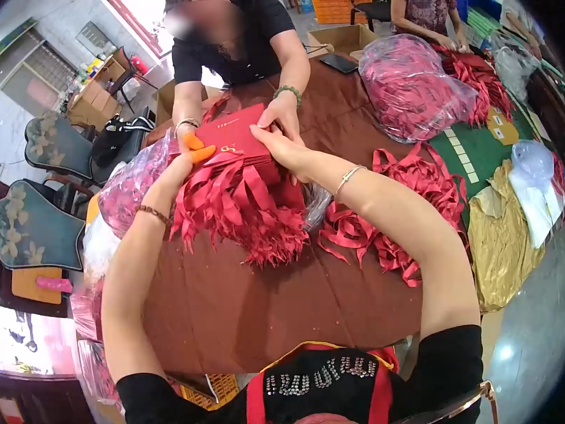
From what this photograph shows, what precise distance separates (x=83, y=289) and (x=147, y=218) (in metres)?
0.711

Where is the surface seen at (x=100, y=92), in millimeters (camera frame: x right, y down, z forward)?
(-2672, -1843, 2003)

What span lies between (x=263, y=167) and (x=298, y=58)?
0.378 meters

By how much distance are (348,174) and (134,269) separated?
0.286 m

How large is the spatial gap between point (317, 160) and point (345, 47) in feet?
4.725

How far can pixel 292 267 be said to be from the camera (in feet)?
1.616

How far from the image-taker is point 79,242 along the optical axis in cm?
86.0

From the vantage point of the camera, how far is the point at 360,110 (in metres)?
0.587

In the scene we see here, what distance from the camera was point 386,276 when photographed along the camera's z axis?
1.402 ft

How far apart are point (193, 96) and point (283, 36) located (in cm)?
32.1

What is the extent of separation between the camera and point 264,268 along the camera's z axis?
0.501 metres

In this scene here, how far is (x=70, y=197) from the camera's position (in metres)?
1.540

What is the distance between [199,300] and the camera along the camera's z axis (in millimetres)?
512

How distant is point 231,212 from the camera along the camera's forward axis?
0.316 m

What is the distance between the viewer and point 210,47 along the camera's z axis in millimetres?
516

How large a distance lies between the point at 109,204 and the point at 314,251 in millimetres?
642

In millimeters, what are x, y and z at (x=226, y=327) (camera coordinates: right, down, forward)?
(-134, 286, 469)

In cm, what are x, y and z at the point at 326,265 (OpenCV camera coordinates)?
(10.0, 11.9, 47.3)
